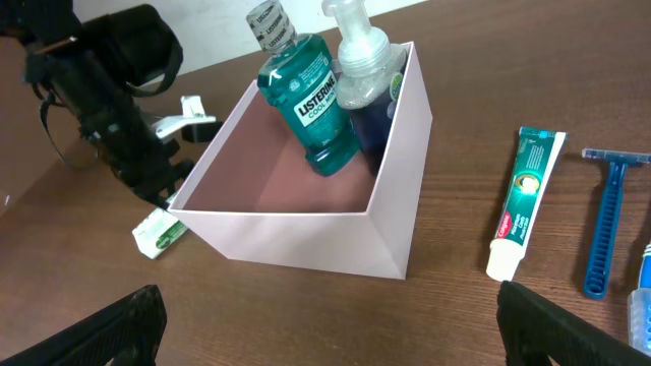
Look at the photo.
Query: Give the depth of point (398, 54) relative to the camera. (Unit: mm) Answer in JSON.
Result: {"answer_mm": 280}
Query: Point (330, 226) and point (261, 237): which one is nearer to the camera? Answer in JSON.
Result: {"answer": "point (330, 226)"}
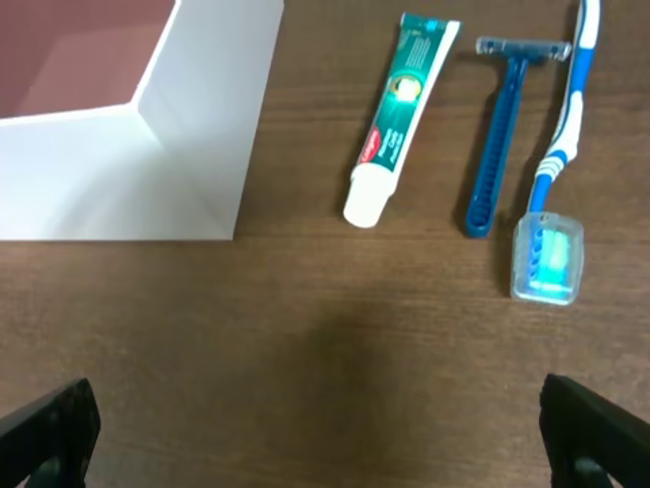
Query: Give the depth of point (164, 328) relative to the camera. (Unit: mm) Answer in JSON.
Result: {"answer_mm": 207}
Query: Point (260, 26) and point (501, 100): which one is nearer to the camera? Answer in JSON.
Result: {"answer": "point (501, 100)"}
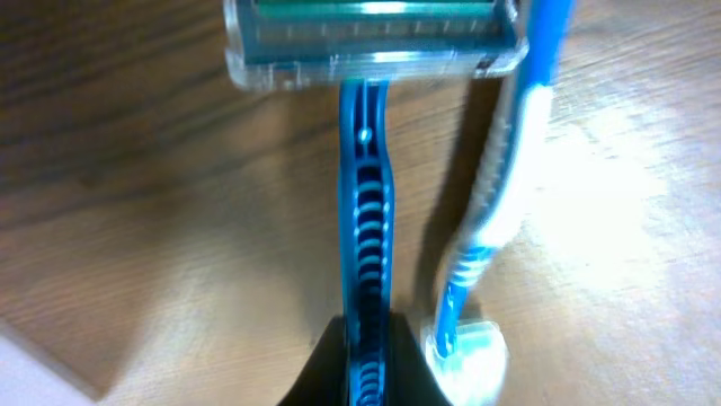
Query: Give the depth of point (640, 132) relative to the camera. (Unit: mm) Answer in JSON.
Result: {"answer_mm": 83}
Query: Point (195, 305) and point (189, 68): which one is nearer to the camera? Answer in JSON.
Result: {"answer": "point (189, 68)"}
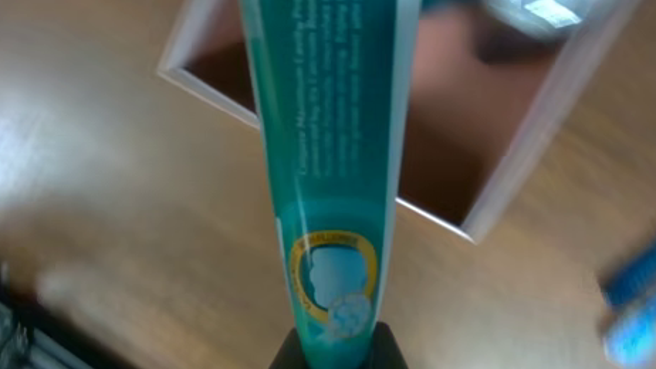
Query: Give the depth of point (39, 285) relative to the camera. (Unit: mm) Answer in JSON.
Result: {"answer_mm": 398}
